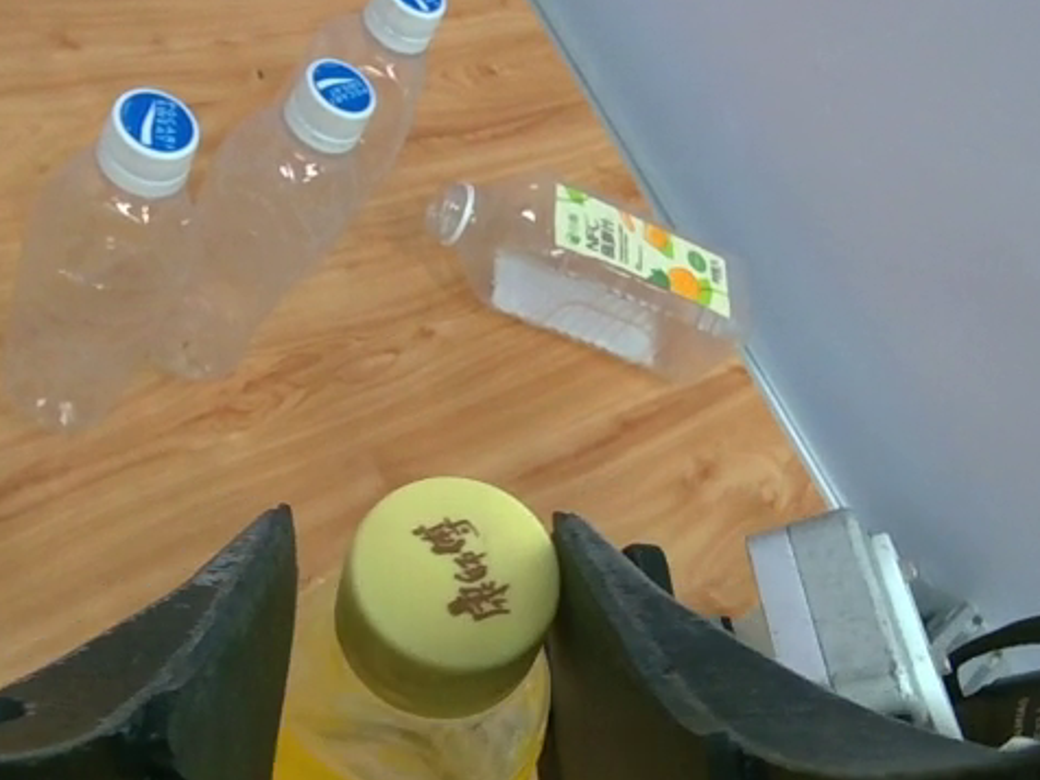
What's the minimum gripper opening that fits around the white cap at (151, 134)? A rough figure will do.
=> 3 cm
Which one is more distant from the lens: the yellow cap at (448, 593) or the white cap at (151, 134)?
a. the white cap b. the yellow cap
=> a
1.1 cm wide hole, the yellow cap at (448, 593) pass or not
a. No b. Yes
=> a
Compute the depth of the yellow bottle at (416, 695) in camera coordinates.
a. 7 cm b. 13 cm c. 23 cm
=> b
